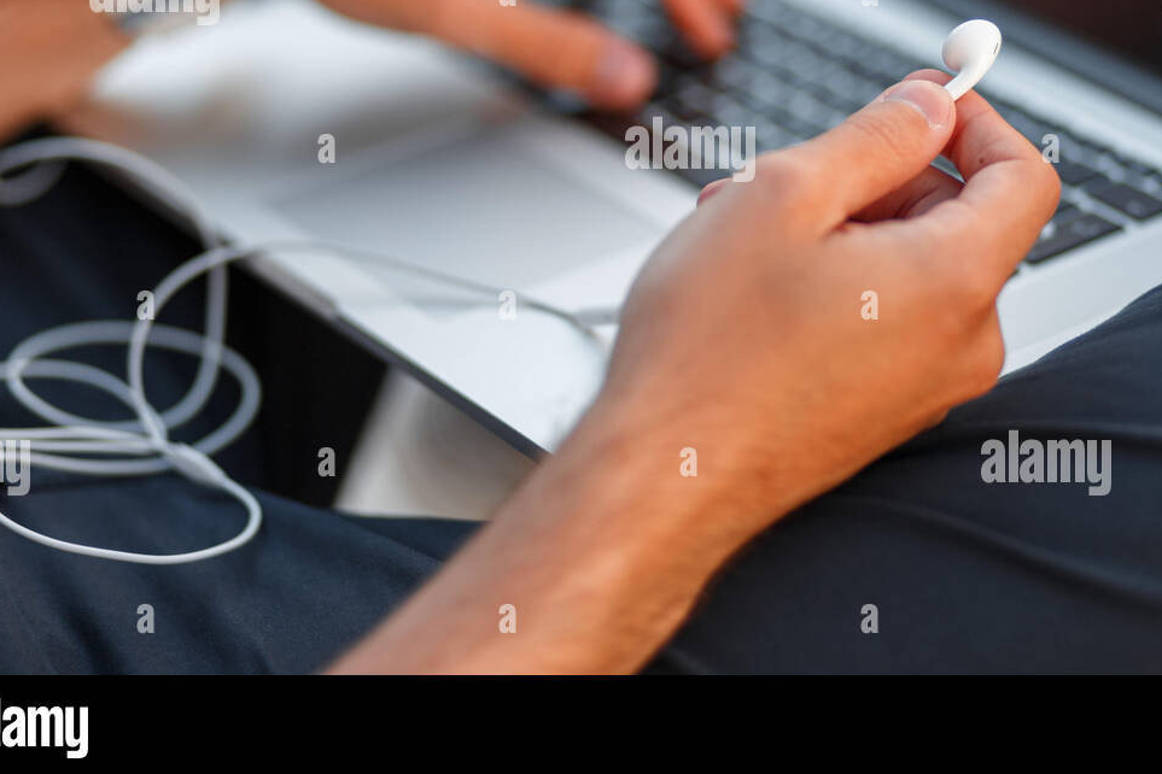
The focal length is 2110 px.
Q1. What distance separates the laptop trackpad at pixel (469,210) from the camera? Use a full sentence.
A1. In this image, the depth of the laptop trackpad at pixel (469,210) is roughly 63.6 centimeters.

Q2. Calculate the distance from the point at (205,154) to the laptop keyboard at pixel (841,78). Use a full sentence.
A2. The distance of the point at (205,154) from the laptop keyboard at pixel (841,78) is about 20.3 centimeters.

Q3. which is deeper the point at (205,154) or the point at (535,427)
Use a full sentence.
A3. Between the point at (205,154) and the point at (535,427), the object deeper in the scene is the point at (205,154).

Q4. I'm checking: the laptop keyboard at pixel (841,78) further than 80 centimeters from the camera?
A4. no

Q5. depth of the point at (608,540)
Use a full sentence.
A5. Seen from the camera, the point at (608,540) lies at a depth of 47.7 centimeters.

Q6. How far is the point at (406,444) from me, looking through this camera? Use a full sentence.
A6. The distance between the camera and the point at (406,444) comes out to 61.3 centimeters.

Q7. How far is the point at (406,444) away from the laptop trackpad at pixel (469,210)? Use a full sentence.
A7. A straight line from the point at (406,444) to the laptop trackpad at pixel (469,210) would be 7.3 centimeters long.

